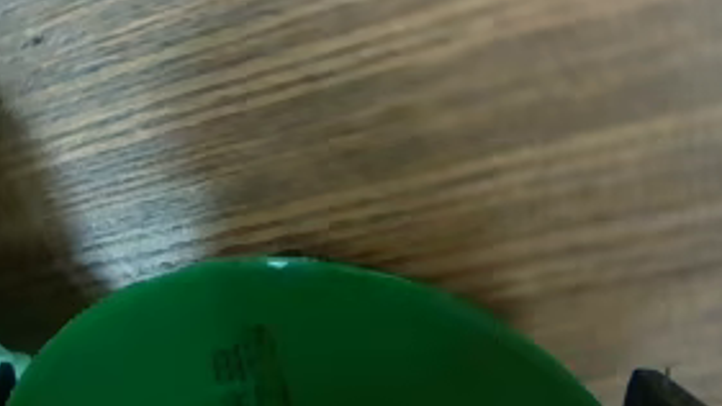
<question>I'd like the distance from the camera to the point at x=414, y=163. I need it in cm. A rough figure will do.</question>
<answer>11</answer>
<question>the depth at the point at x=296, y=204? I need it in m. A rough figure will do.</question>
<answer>0.11</answer>
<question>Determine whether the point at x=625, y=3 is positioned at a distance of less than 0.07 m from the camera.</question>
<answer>No</answer>
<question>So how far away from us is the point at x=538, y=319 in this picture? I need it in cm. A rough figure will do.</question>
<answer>11</answer>
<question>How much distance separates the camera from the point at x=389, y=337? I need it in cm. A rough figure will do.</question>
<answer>10</answer>
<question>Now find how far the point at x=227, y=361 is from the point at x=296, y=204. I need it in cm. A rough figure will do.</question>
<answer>3</answer>
